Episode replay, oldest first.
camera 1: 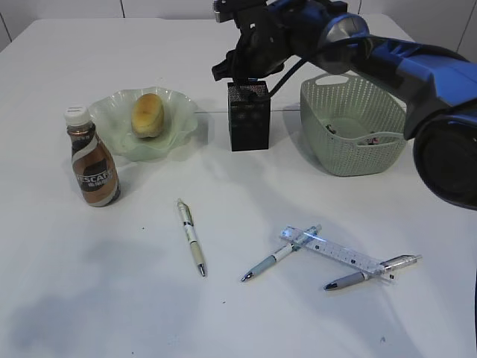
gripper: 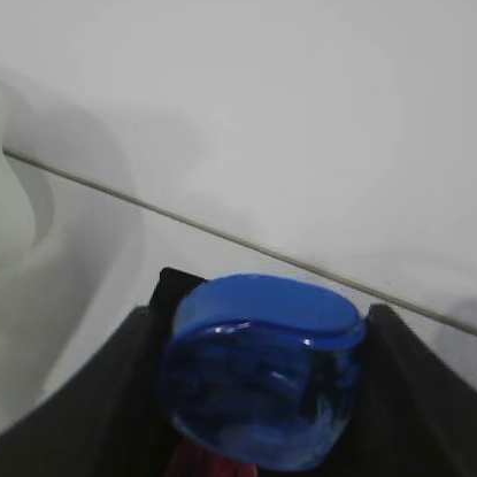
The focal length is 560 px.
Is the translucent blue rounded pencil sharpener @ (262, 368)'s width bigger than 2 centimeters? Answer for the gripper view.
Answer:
yes
